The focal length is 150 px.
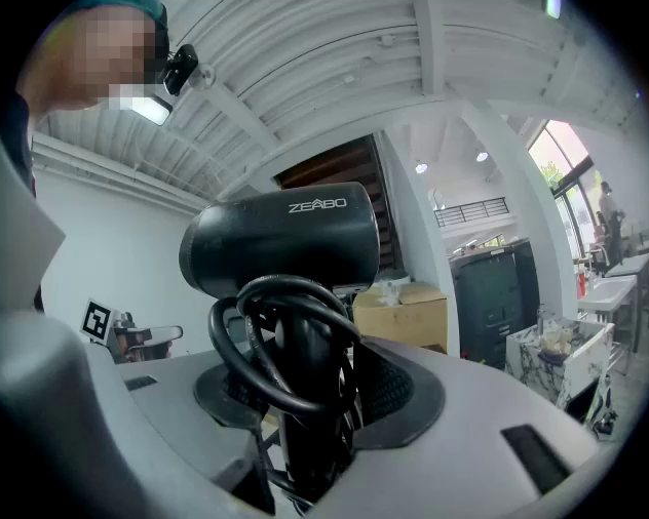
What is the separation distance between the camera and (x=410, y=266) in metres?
1.991

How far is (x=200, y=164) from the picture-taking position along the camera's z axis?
56.90 inches

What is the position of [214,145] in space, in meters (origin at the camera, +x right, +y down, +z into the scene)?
(-1.226, -1.272, 1.265)

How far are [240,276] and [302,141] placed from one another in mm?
1699

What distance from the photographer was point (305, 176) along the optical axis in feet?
6.080

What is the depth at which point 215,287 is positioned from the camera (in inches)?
3.89

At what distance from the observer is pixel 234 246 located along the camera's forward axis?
9.4cm

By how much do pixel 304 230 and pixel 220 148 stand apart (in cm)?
211.7

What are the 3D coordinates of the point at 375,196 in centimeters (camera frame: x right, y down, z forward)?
(69.2, -86.0, 196.5)

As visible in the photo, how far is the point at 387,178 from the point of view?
1905mm

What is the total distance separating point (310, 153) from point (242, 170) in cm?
92.8

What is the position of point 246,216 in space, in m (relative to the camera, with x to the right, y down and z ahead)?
(-0.052, -0.029, 0.097)

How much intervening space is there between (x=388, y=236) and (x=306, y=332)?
2561 millimetres

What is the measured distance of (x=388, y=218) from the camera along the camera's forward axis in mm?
2148

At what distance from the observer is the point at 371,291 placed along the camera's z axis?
4.411 feet

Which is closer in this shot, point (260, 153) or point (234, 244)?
point (234, 244)

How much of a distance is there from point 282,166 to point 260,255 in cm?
187.8

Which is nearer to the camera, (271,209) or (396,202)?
(271,209)

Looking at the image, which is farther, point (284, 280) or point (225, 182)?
point (225, 182)

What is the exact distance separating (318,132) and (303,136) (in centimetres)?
15.5

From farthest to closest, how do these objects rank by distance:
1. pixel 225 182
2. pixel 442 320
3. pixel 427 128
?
pixel 427 128 > pixel 225 182 > pixel 442 320

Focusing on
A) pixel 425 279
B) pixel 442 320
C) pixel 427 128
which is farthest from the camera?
pixel 427 128

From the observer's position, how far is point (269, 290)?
0.082 m
